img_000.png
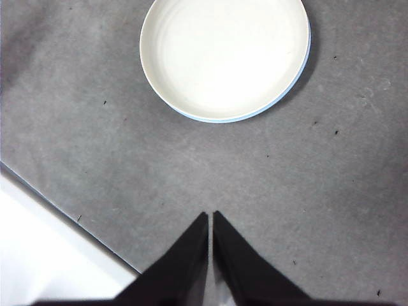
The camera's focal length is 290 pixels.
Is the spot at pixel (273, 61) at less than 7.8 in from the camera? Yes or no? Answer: No
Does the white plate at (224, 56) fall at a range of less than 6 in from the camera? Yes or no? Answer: No
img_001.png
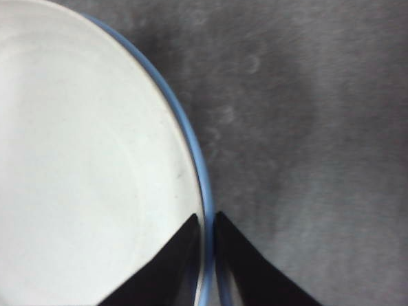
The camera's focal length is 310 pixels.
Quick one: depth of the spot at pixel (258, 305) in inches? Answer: It's about 2.6 in away.
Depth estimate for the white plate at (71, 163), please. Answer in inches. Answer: Estimated at 6.0 in.
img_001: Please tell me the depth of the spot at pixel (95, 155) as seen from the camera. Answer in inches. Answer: That's 5.8 in.
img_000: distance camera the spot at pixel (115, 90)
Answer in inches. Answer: 15.8 in or so.
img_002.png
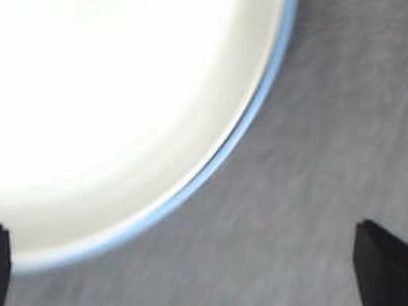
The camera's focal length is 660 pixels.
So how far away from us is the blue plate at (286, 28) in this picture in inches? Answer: Close to 8.7 in.
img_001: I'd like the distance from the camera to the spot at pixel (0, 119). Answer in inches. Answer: 6.5 in, roughly.
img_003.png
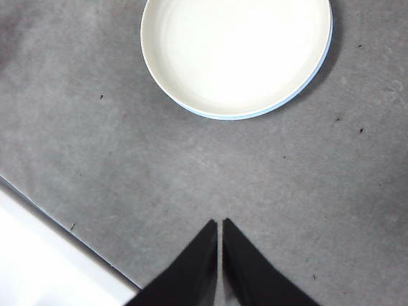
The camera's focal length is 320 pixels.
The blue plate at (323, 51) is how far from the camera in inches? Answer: That's 12.3 in.
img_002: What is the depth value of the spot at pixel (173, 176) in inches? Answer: 9.0 in or so.
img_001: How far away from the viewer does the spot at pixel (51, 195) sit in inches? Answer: It's about 6.4 in away.
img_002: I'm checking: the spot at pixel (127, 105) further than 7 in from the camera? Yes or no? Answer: Yes
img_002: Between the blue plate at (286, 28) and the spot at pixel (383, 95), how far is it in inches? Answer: Roughly 1.8 in.
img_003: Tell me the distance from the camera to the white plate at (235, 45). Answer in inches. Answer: About 14.4 in from the camera.
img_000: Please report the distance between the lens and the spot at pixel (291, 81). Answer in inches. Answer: Maybe 12.5 in.
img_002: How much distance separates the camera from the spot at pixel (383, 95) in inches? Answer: It's 9.3 in away.
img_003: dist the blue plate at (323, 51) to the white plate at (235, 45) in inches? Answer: About 3.9 in, straight-line.
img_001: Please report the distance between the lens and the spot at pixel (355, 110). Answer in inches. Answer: It's roughly 8.1 in from the lens.
